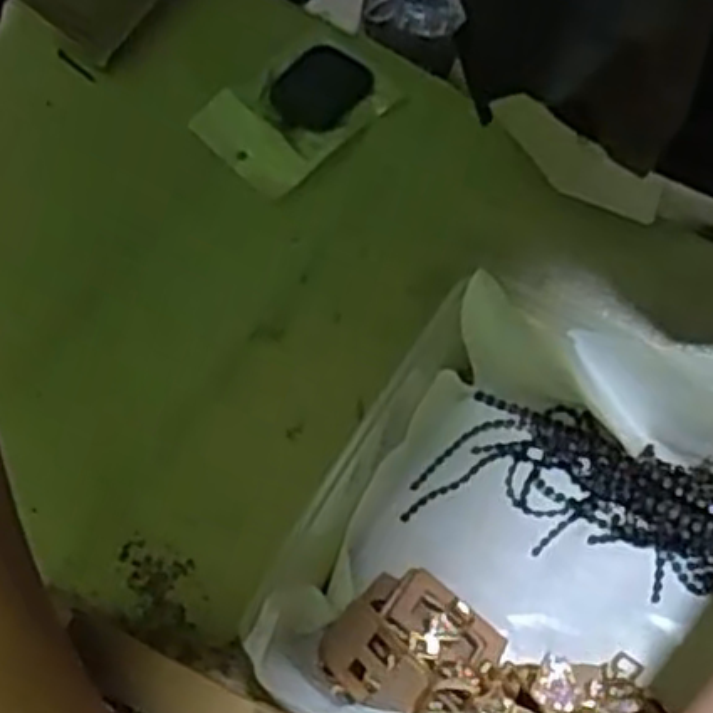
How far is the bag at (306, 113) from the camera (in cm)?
56.6
